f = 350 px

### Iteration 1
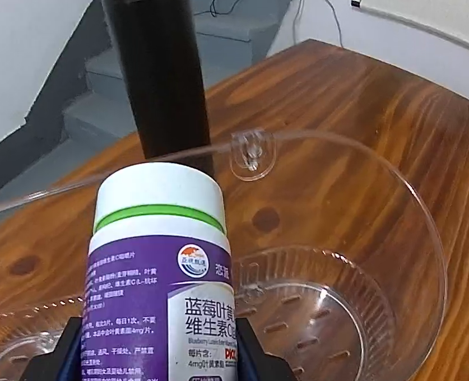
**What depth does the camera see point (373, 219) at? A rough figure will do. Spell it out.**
Thirty centimetres.

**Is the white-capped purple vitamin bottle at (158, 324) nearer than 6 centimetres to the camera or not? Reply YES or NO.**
NO.

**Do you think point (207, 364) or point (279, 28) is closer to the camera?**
Point (207, 364).

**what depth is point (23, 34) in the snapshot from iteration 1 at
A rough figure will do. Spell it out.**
One hundred twenty-eight centimetres.

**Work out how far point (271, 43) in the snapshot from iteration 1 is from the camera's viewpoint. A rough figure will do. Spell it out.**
One hundred thirty-eight centimetres.


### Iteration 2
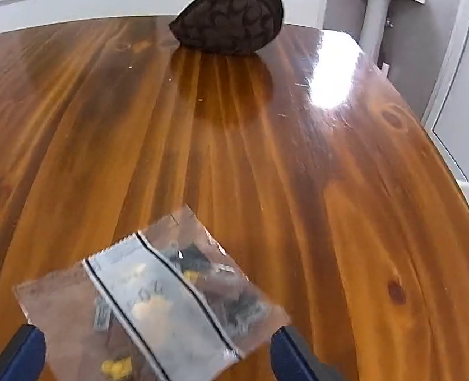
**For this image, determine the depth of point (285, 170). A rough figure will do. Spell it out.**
Twenty-six centimetres.

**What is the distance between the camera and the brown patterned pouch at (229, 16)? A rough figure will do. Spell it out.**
Thirty-five centimetres.

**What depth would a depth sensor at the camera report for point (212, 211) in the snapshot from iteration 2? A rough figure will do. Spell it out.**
Twenty-two centimetres.

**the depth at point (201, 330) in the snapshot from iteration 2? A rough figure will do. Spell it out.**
Sixteen centimetres.

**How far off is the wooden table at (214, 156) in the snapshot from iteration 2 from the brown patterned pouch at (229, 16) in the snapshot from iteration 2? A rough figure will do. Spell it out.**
Nineteen centimetres.

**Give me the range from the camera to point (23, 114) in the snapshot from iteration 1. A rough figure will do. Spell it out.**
One hundred forty-three centimetres.

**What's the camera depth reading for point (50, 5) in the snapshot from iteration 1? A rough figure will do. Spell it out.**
One hundred thirty-three centimetres.

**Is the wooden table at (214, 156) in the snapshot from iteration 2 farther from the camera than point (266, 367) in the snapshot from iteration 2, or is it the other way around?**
The wooden table at (214, 156) in the snapshot from iteration 2.

